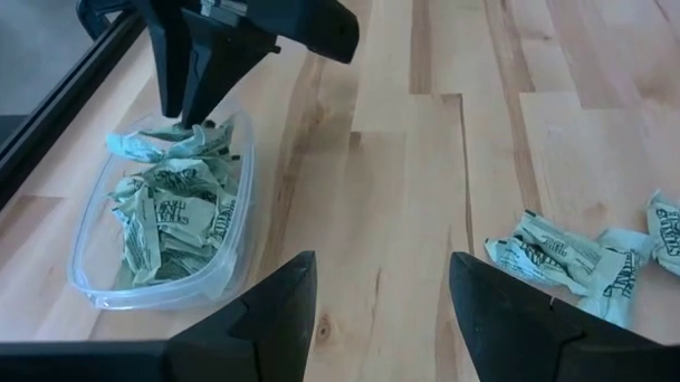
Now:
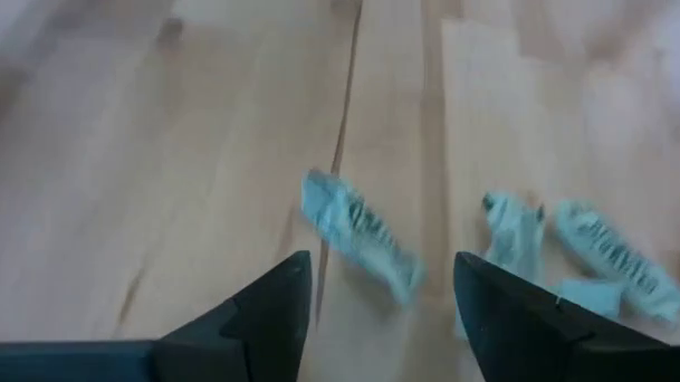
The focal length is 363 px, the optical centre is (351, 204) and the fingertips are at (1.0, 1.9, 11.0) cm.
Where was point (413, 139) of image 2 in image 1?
[513, 181]
